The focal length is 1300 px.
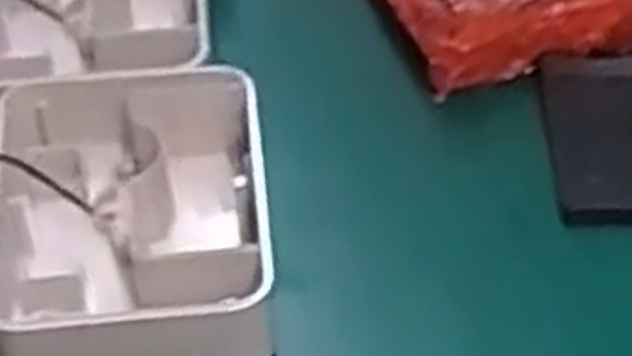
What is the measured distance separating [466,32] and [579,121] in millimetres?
61

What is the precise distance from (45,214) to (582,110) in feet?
0.74

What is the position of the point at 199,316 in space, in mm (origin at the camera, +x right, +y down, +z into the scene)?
(-39, 47, 446)

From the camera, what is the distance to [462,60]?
1.860 ft

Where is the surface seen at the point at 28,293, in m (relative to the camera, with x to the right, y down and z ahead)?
(-0.102, 0.042, 0.474)

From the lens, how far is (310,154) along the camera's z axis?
57.2 centimetres

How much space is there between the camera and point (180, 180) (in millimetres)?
547

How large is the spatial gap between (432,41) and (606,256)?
12.4 centimetres

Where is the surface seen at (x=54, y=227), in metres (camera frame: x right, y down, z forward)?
(-0.100, 0.019, 0.515)

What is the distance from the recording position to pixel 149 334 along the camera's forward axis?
0.45 m

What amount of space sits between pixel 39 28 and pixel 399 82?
0.534ft

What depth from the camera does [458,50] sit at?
56.2 cm

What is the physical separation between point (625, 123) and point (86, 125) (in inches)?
8.80

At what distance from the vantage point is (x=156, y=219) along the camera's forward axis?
1.649 feet

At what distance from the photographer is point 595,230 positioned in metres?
0.52

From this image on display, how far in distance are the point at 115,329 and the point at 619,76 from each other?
0.25 m

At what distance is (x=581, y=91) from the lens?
559 mm

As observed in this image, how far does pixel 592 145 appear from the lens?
53.7 cm
